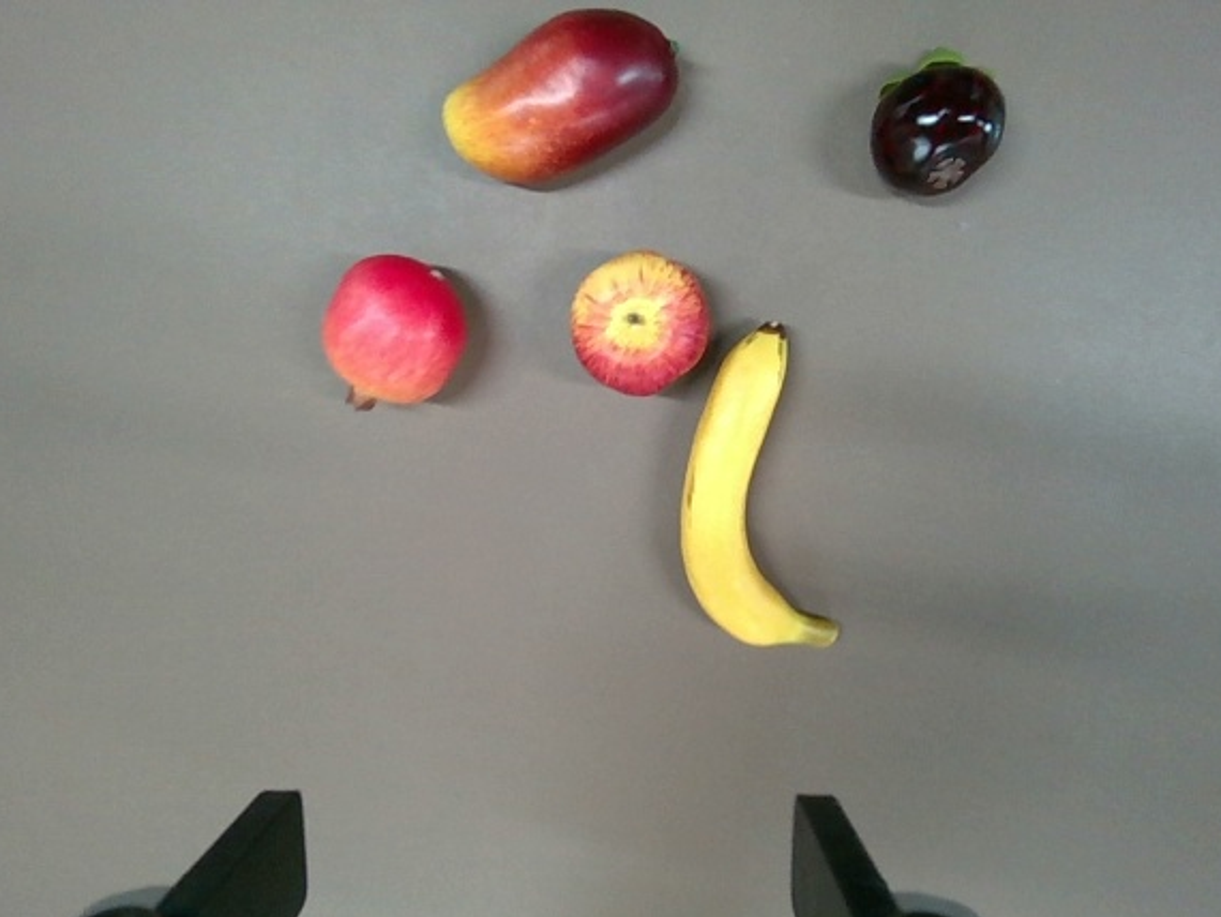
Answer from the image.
Input: On the screen, which way vertically is the banana from the apple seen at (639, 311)? Up or down?
A) up
B) down
Output: B
Input: Based on the photo, is the apple narrow enough to grip with fingers that open to 30 mm?
A) Yes
B) No
Output: B
